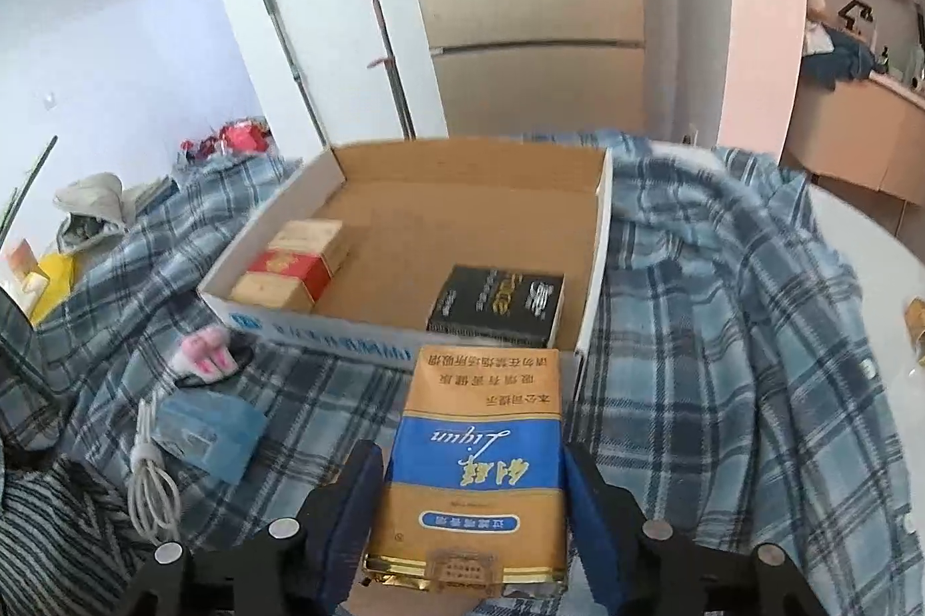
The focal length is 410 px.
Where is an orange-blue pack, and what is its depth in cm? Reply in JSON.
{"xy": [476, 452], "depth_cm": 11.8}
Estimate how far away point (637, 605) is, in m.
0.061
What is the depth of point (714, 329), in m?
0.199
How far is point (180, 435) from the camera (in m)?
0.178
